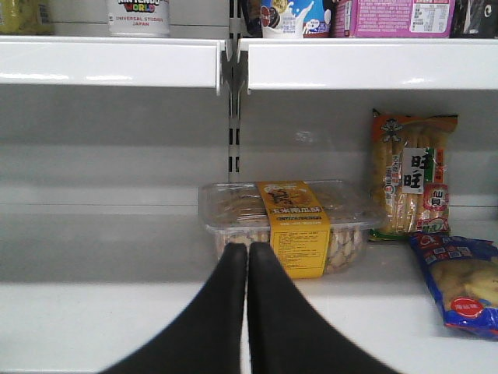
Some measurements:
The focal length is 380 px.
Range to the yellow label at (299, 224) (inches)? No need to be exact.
About 18 inches.
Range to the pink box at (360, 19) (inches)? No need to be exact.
About 13 inches.
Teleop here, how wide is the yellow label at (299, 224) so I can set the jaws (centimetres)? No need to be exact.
About 7 centimetres.
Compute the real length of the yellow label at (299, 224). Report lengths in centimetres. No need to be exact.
About 15 centimetres.
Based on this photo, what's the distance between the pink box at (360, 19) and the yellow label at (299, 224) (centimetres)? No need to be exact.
About 24 centimetres.
